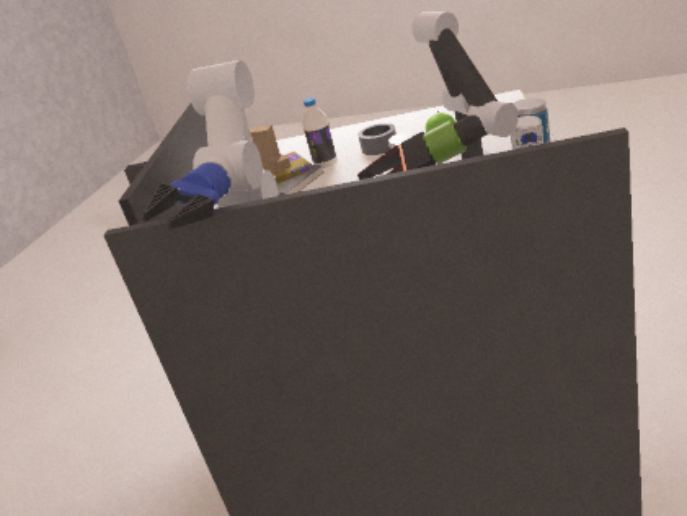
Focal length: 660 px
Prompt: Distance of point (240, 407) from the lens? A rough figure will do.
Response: 137 centimeters

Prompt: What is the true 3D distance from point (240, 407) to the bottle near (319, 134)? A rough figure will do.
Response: 70 centimeters

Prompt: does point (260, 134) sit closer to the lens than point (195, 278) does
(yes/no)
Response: no

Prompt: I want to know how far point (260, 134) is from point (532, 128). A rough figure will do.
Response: 66 centimeters

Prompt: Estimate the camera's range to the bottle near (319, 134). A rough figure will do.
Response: 167 centimeters

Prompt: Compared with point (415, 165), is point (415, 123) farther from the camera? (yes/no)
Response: yes

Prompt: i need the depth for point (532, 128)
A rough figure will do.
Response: 134 centimeters

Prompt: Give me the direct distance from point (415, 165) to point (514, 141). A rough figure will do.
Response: 26 centimeters

